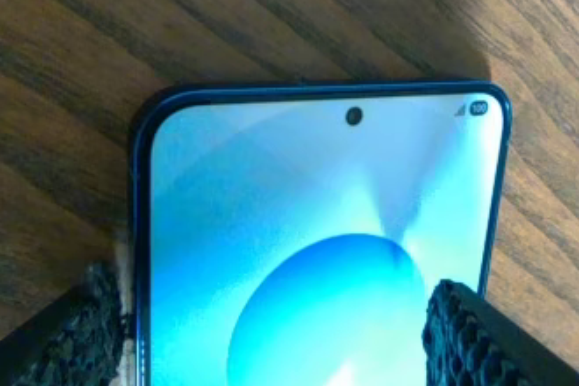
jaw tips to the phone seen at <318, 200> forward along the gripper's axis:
14 mm
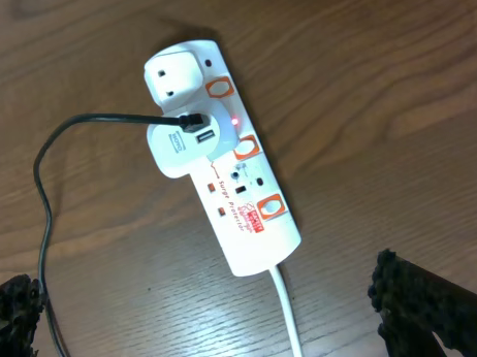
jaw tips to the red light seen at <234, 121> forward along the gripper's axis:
200 mm
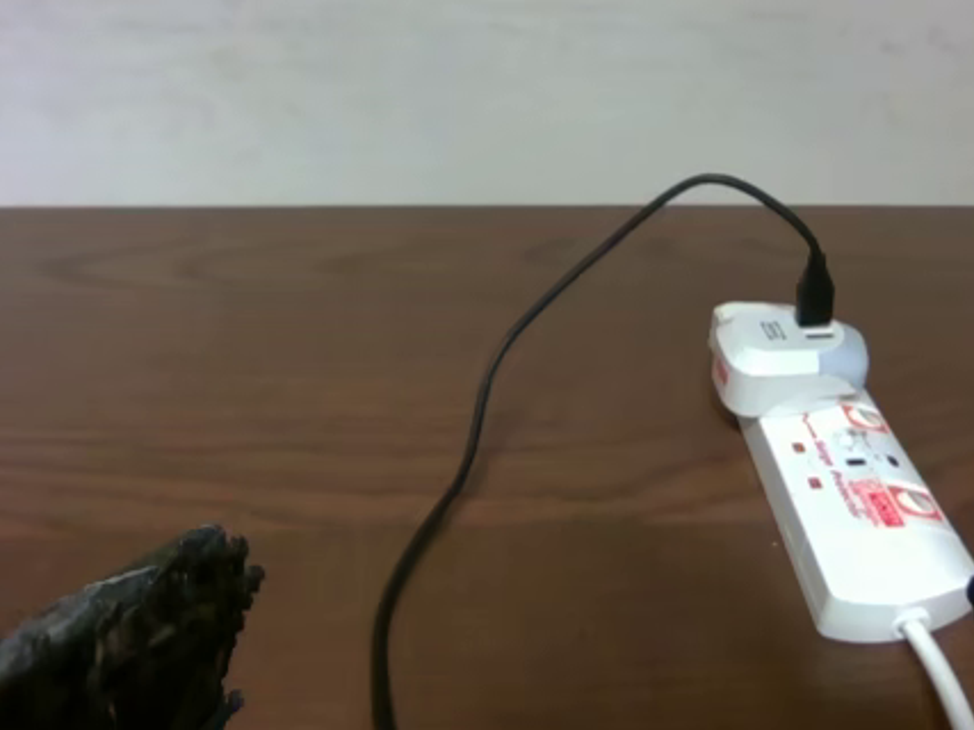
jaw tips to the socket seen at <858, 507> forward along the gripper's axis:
165 mm
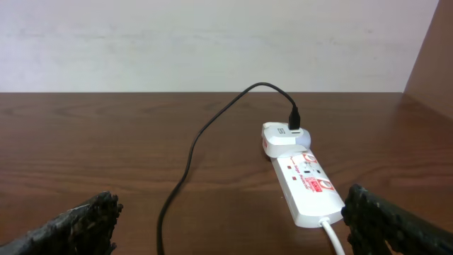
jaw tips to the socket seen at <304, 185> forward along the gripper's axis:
166 mm
